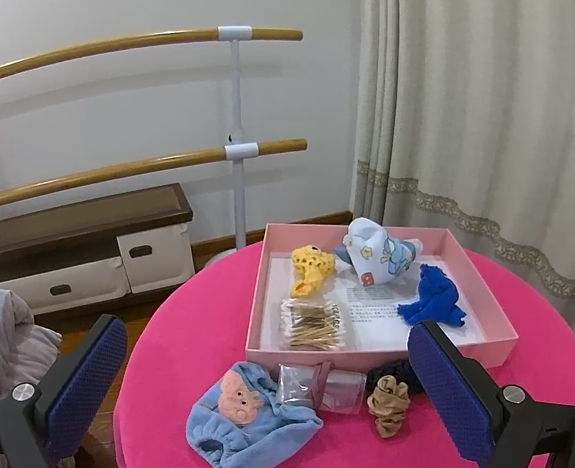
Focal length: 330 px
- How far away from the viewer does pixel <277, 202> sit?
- ~179.6 centimetres
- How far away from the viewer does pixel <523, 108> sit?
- ~85.7 centimetres
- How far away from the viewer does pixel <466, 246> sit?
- ~122.6 centimetres
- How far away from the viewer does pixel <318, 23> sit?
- ~141.3 centimetres
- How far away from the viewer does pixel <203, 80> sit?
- ~132.4 centimetres
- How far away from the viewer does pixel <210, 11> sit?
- ~117.9 centimetres
